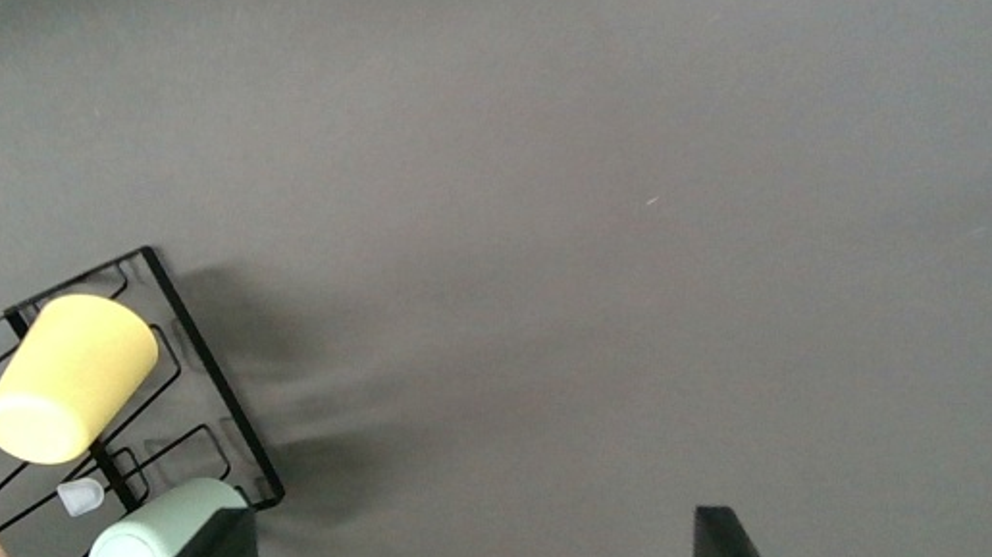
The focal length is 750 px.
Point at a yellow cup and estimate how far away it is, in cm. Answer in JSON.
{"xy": [87, 353], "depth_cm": 45.2}
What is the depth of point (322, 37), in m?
0.489
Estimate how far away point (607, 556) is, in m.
0.595
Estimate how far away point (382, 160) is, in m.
0.510
